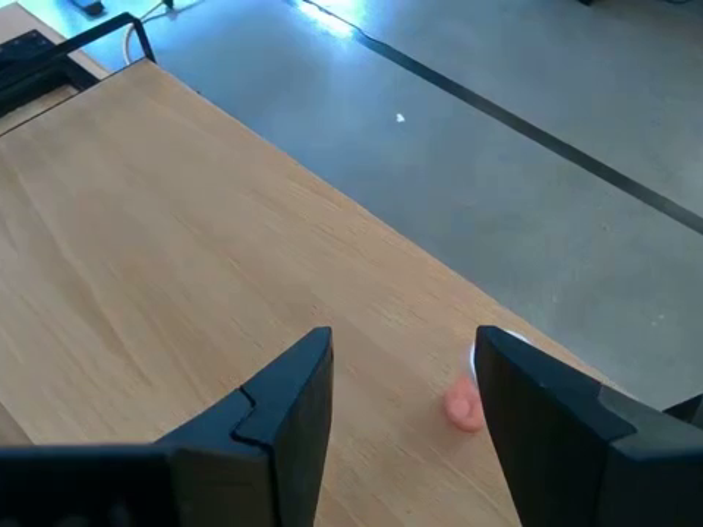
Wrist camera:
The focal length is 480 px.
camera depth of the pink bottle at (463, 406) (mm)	226
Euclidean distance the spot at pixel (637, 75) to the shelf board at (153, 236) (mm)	2289
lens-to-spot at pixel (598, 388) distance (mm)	72
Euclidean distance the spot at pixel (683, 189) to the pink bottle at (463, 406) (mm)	1826
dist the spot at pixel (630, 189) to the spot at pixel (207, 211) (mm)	1719
